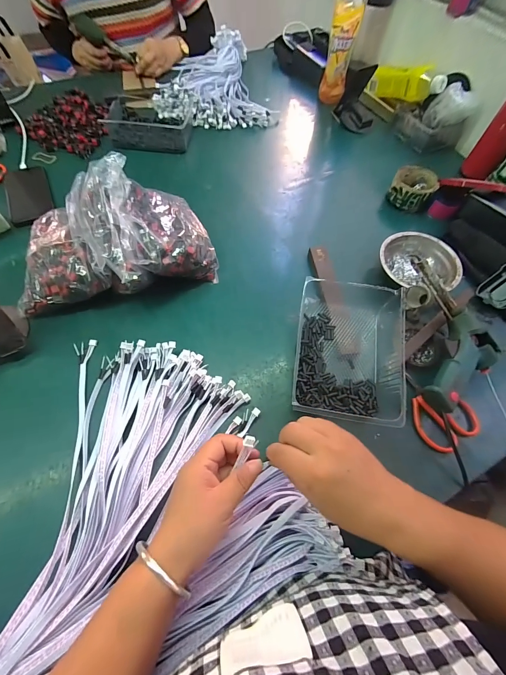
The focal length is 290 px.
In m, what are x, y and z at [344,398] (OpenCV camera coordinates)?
(0.122, 0.080, 0.384)

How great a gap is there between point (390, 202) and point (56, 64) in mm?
2256

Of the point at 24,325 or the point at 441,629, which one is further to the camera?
the point at 24,325

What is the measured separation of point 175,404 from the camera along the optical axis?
37.2 centimetres

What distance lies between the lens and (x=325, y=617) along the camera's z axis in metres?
0.201

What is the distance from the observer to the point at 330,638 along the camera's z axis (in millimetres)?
190

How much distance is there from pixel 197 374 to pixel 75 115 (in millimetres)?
674

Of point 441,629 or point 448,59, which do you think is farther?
point 448,59

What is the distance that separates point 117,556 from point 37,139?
783mm

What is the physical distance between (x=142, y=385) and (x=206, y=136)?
603mm

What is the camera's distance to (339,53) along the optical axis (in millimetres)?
664

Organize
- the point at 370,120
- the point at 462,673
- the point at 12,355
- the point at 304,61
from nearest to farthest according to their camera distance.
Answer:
the point at 462,673, the point at 12,355, the point at 370,120, the point at 304,61

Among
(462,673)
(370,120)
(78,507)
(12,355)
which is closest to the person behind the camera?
(462,673)

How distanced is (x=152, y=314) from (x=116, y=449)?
204mm

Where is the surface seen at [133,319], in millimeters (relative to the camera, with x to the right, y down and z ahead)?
(-183, -27, 444)

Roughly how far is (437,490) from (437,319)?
231 mm

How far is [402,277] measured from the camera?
48.0cm

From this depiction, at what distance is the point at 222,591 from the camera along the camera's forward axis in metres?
0.272

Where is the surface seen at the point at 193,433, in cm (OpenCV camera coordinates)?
(-7.2, 11.7, 35.2)

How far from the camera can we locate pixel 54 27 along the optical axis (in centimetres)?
83.6

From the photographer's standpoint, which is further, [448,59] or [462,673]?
[448,59]

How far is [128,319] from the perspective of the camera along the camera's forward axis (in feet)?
1.459

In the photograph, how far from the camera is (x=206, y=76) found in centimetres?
69.1
